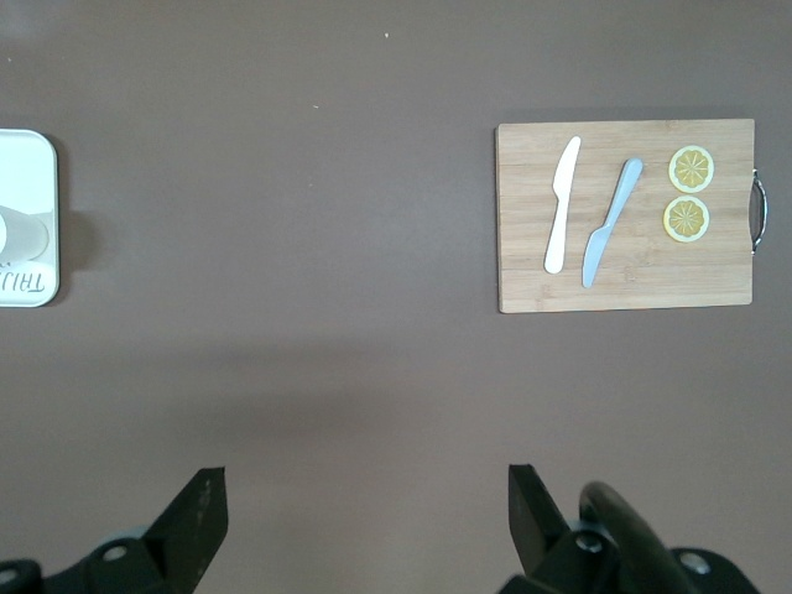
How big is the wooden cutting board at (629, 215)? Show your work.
Physical size ≈ 32.5 cm
Edge pixels: (499, 218), (747, 213)
Apparent size = √((747 − 499)² + (218 − 213)²) = 248 px
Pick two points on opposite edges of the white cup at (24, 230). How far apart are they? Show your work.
Physical size ≈ 5.7 cm
Edge pixels: (24, 214), (24, 260)
Apparent size = 260 − 214 = 46 px
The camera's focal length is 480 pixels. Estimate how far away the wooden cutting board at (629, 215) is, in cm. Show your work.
Distance from the camera = focal length × physical size / apparent size = 480 × 32.5 / 248 = 62.9 cm
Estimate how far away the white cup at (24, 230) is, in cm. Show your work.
Distance from the camera = focal length × physical size / apparent size = 480 × 5.7 / 46 = 59.5 cm
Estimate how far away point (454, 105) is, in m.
0.61
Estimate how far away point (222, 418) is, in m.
0.62
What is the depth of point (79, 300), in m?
0.61
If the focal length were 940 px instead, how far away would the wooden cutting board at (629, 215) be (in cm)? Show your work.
Distance from the camera = focal length × physical size / apparent size = 940 × 32.5 / 248 = 123.2 cm
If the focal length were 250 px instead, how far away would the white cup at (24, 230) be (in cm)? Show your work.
Distance from the camera = focal length × physical size / apparent size = 250 × 5.7 / 46 = 31.0 cm
